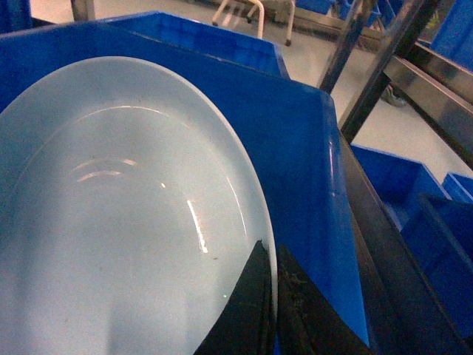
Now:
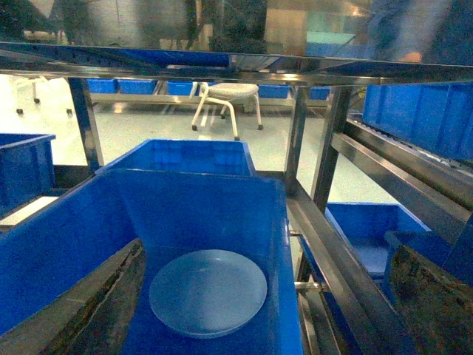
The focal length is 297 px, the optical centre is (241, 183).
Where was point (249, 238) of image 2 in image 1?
[262, 162]
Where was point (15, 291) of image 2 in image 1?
out of view
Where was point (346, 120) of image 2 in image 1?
[415, 43]
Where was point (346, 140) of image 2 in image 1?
[408, 66]
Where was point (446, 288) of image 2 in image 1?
on the gripper
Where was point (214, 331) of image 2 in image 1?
hidden
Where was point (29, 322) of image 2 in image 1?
on the gripper
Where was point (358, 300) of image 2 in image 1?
[377, 268]
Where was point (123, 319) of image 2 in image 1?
on the gripper
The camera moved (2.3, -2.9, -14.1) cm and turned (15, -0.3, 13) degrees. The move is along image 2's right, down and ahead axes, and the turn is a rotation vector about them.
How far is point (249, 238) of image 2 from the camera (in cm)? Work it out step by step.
In image 1: (262, 162)
Lens distortion: small
With the camera's turn undone = (262, 162) rotated by (-15, 0.3, -13) degrees = (267, 235)
Parallax in x = 267 - 249 = 18 px
Pixels from centre = 267 - 241 = 26 px
Depth = (focal length * move right - pixels from centre * move ahead) / parallax = (297 * 2.3 - 26 * (-14.1)) / 18 = (683.1 - (-366.6)) / 18 = 1049.7 / 18 = 58.3 cm
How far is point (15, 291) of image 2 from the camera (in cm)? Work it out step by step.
In image 1: out of view, so can't triangulate
Estimated depth ~ 34.5 cm
